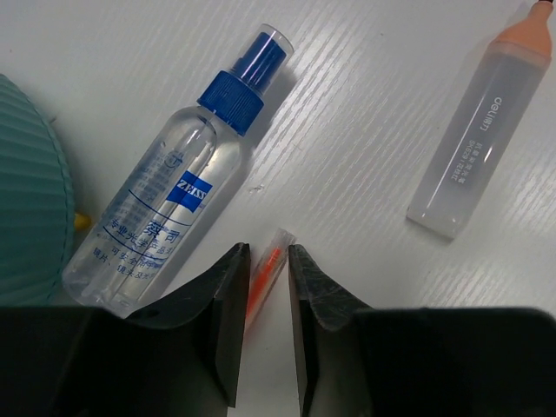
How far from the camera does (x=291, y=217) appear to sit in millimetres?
150

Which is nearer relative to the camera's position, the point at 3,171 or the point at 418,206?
the point at 3,171

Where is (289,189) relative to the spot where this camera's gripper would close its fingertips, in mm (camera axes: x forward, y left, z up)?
(1, -10, 27)

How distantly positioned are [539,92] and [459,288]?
88 mm

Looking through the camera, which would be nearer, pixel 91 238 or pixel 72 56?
pixel 91 238

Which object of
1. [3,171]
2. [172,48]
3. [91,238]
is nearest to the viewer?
[3,171]

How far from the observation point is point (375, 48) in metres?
0.146

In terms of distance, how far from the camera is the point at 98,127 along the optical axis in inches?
6.32

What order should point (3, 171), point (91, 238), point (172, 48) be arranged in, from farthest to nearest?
point (172, 48) → point (91, 238) → point (3, 171)

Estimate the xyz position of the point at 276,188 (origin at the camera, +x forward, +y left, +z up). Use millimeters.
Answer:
(151, 2, 11)

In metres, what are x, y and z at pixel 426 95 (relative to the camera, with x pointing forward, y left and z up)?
(0.144, -0.062, 0.050)

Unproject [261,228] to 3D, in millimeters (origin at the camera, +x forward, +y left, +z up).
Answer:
(152, 8, -7)

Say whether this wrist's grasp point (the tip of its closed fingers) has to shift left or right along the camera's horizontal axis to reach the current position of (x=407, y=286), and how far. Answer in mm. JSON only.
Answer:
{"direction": "right", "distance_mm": 60}

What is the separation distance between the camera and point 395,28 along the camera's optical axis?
0.477ft

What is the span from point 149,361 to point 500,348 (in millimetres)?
44

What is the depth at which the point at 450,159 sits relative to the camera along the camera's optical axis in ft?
0.456

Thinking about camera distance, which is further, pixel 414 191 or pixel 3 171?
pixel 414 191

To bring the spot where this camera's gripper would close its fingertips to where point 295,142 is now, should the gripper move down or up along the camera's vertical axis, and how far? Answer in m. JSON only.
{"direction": "up", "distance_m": 0.048}

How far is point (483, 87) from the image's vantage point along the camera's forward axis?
5.35 inches

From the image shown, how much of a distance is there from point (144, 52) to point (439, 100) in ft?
0.442

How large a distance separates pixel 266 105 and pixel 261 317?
0.095 meters

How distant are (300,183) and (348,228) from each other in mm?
29

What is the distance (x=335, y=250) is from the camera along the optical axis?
148 millimetres

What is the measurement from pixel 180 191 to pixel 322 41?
0.296 feet

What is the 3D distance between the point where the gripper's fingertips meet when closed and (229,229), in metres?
0.020

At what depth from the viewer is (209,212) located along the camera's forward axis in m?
0.154

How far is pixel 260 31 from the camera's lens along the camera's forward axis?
0.133 metres
